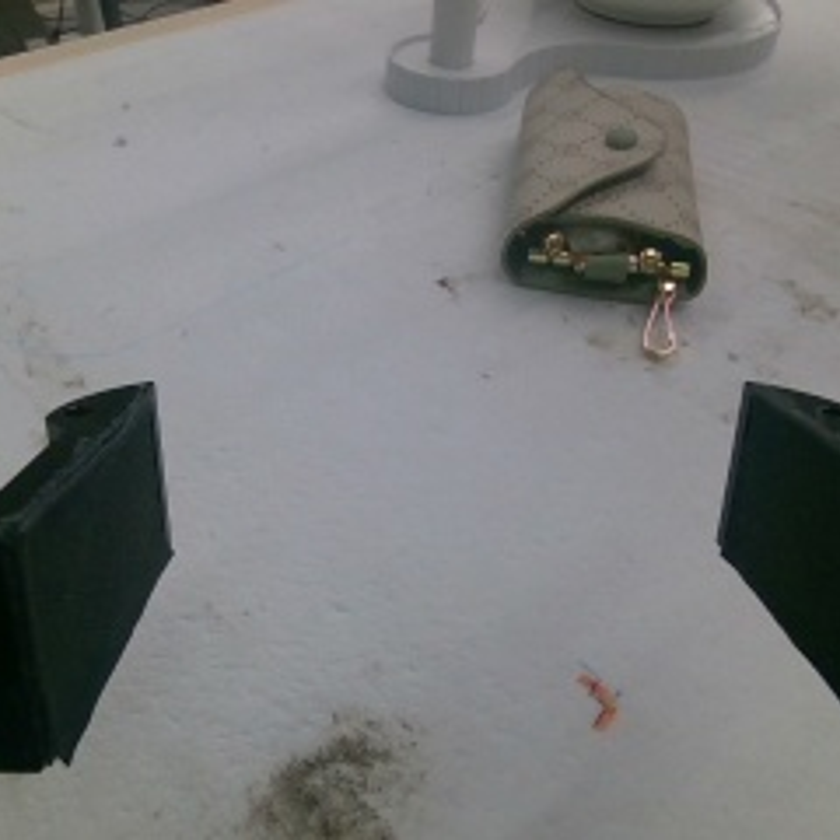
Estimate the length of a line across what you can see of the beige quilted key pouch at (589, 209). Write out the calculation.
Actual span ~ 5.8 cm
Edge pixels: (511, 199), (698, 224)
Span in the image = sqrt((698 - 511)**2 + (224 - 199)**2) = 189 px
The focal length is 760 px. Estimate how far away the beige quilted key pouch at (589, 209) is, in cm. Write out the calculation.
Distance from the camera = focal length * actual span / span in the image = 760 * 5.8 / 189 = 23.3 cm
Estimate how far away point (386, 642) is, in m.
0.156
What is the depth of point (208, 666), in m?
0.151
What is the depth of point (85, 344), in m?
0.219
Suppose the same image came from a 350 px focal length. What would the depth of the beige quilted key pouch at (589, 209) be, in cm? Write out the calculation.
Distance from the camera = focal length * actual span / span in the image = 350 * 5.8 / 189 = 10.7 cm
